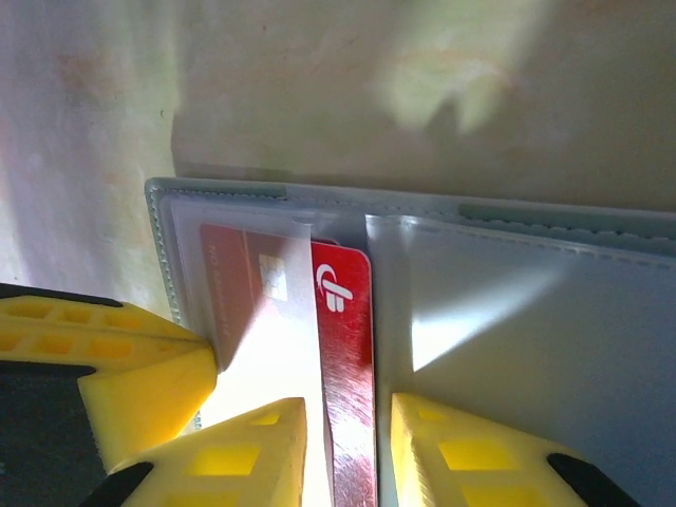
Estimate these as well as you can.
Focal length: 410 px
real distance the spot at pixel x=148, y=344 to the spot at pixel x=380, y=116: 8.8 centimetres
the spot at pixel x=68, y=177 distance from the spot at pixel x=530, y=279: 20.0 centimetres
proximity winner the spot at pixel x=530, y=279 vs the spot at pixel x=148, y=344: the spot at pixel x=530, y=279
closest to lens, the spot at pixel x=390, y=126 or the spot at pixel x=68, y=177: the spot at pixel x=390, y=126
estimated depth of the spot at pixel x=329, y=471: 11.1 centimetres
